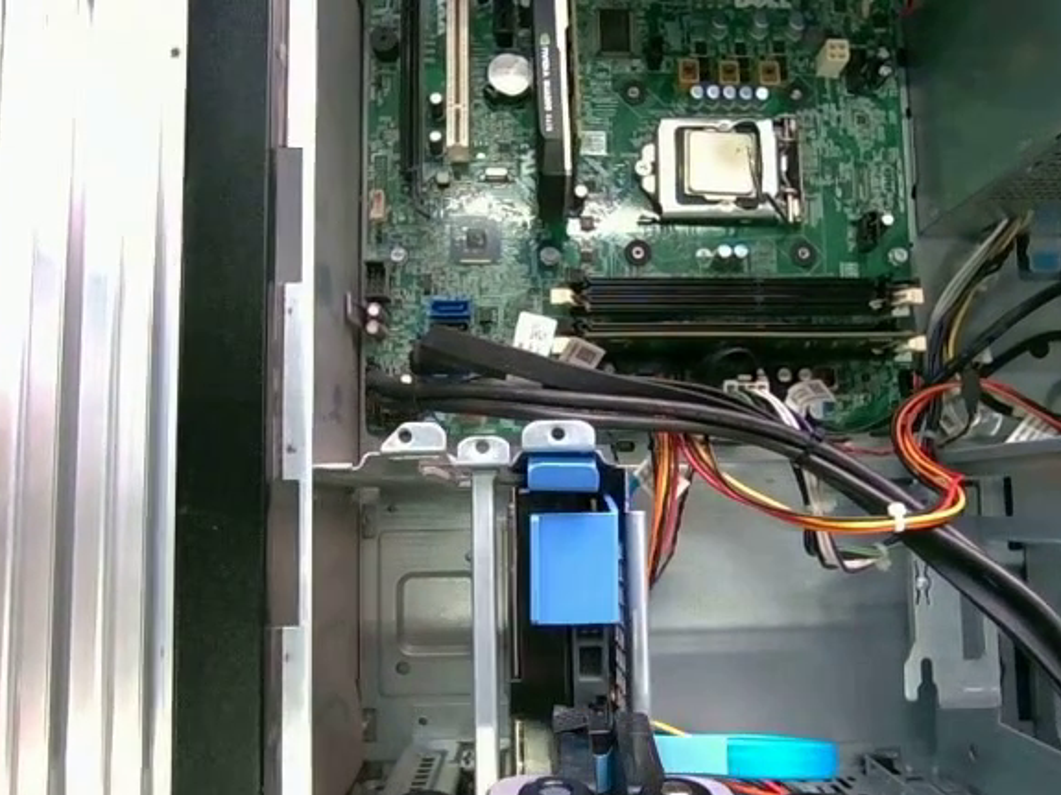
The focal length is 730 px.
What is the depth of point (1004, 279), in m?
0.34
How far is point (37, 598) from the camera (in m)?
0.32
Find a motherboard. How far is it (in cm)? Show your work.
Position in the image: (652, 185)
Edge pixels: (362, 212), (908, 212)
Apparent size = 908 - 362 = 546 px
Actual size: about 24.6 cm
Distance = focal length * actual size / apparent size = 730 * 24.6 / 546 = 32.9 cm
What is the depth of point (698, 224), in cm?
32.4
